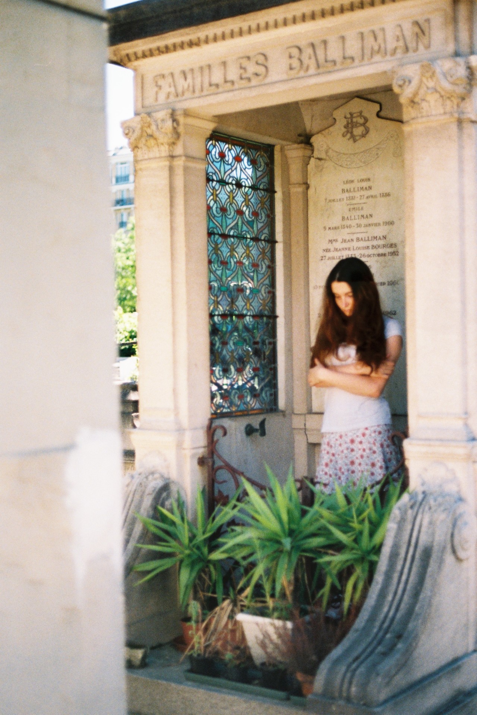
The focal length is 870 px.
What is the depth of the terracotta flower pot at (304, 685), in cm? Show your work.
Endpoints: (305, 673), (305, 696)
True span: about 10.9 cm
Span in the image = 696 - 673 = 23 px
Distance = focal length * true span / span in the image = 870 * 10.9 / 23 = 412.3 cm
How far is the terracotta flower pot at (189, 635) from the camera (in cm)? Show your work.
Endpoints: (187, 620), (191, 647)
True span: about 16.0 cm
Span in the image = sqrt((191 - 187)^2 + (647 - 620)^2) = 27 px
Distance = focal length * true span / span in the image = 870 * 16.0 / 27 = 515.6 cm
